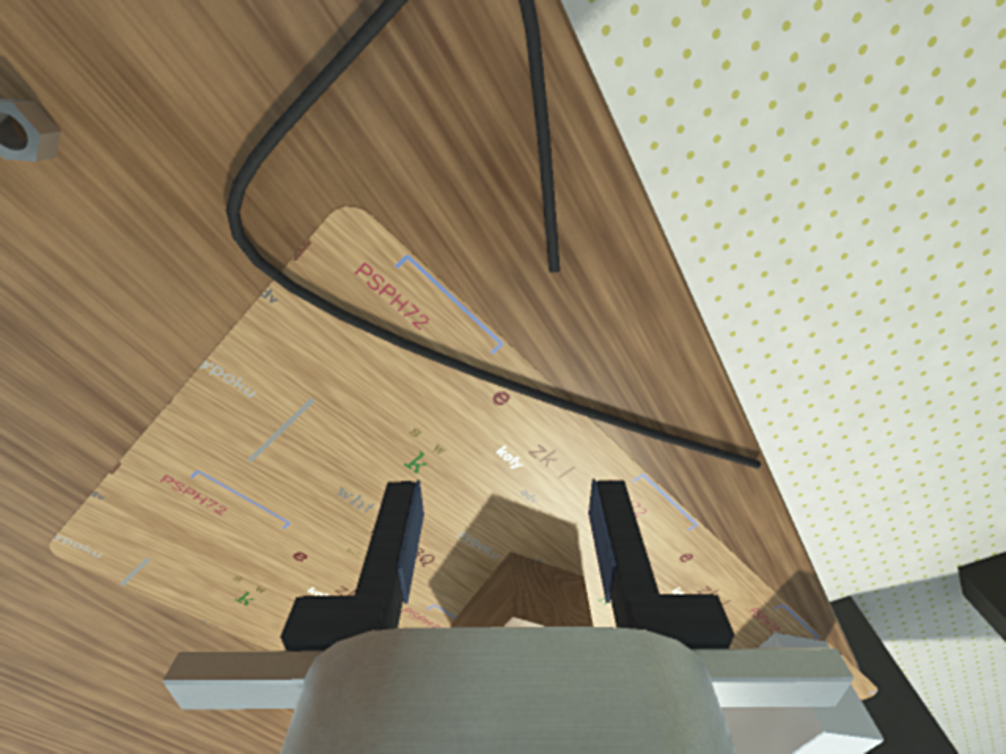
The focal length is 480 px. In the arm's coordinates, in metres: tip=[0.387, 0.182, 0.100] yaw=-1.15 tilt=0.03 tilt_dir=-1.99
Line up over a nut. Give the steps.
Nut: pixel (35, 126)
Where the gripper would land: (499, 314)
Error right in the picture ~ -0.166 m
Error up in the picture ~ 0.081 m
Picture right, in the arm's axes = (cos(yaw), sin(yaw)) = (cos(-1.15), sin(-1.15)) = (0.408, -0.913)
Picture up, in the arm's axes = (-sin(yaw), cos(yaw)) = (0.913, 0.408)
Move = error right * picture right + error up * picture up = -0.166 * (0.408, -0.913) + 0.081 * (0.913, 0.408) = (0.006, 0.185) m
Goal = tip + move = (0.387, 0.182) + (0.006, 0.185) = (0.393, 0.367) m
Distance to move = sqrt(0.006**2 + 0.185**2) = 0.185 m
Lined up before moving (within 0.02 m)? 0.185 >= 0.02, so no
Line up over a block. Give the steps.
Block: pixel (802, 723)
Where the gripper would land: (499, 314)
Error right in the picture ~ 0.205 m
Error up in the picture ~ -0.284 m
Picture right, in the arm's axes = (cos(yaw), sin(yaw)) = (cos(-1.15), sin(-1.15)) = (0.408, -0.913)
Picture up, in the arm's axes = (-sin(yaw), cos(yaw)) = (0.913, 0.408)
Move = error right * picture right + error up * picture up = 0.205 * (0.408, -0.913) + (-0.284) * (0.913, 0.408) = (-0.176, -0.303) m
Goal = tip + move = (0.387, 0.182) + (-0.176, -0.303) = (0.211, -0.121) m
Distance to move = sqrt((-0.176)**2 + (-0.303)**2) = 0.350 m
Lined up before moving (within 0.02 m)? 0.350 >= 0.02, so no
